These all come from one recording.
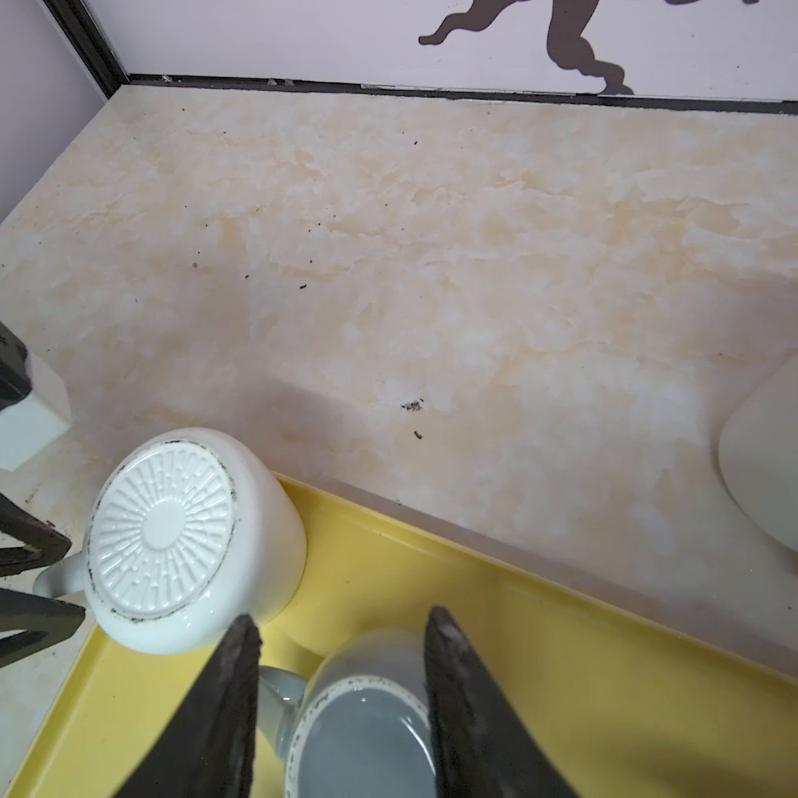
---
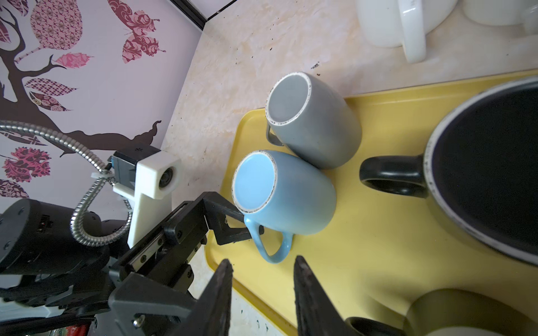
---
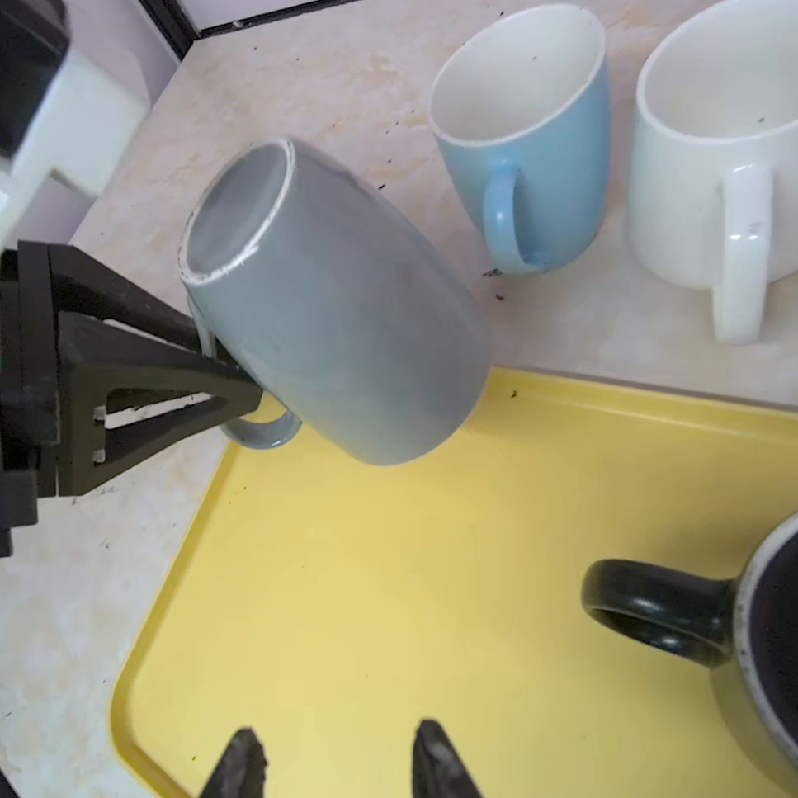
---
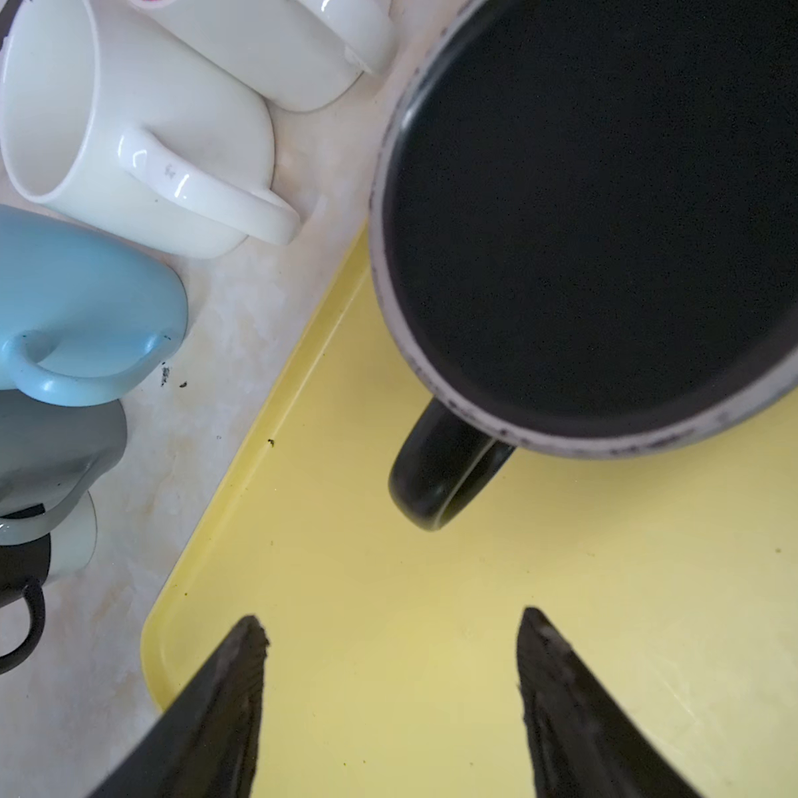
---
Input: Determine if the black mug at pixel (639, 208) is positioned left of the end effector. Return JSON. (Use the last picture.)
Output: {"answer": false}
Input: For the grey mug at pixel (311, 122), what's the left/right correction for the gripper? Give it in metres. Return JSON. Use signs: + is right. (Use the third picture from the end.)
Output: {"right_m": 0.043}
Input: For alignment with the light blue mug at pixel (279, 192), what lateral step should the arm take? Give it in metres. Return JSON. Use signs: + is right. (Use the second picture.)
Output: {"right_m": 0.014}
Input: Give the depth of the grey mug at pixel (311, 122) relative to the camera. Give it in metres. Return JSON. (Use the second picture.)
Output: {"answer_m": 0.171}
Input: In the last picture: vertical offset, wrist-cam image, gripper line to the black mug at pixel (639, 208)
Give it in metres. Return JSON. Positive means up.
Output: {"up_m": 0.079}
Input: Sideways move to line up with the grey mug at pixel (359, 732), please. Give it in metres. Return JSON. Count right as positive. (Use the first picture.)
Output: {"right_m": 0.005}
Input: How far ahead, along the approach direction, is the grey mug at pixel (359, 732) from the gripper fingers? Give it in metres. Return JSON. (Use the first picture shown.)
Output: {"answer_m": 0.016}
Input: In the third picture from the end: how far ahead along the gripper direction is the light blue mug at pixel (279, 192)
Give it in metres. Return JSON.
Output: {"answer_m": 0.073}
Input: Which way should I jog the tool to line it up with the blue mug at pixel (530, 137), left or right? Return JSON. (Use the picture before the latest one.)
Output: {"answer": "right"}
